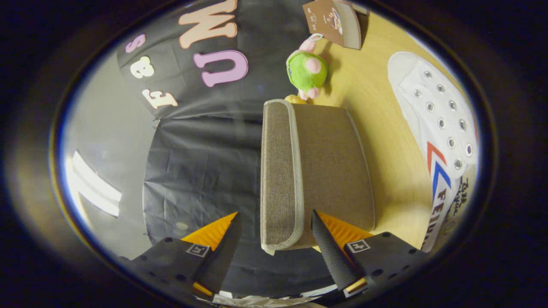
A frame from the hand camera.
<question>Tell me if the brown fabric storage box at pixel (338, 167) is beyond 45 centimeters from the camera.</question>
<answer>No</answer>
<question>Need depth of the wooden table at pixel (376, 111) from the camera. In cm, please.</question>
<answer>Around 17.4 centimeters</answer>
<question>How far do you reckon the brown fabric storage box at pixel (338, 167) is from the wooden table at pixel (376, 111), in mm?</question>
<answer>Around 127 millimeters</answer>
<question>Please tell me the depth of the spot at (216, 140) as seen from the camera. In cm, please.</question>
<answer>Around 100.0 centimeters</answer>
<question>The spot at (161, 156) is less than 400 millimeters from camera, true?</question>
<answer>No</answer>
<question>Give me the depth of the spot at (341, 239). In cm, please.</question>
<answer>Around 8.1 centimeters</answer>
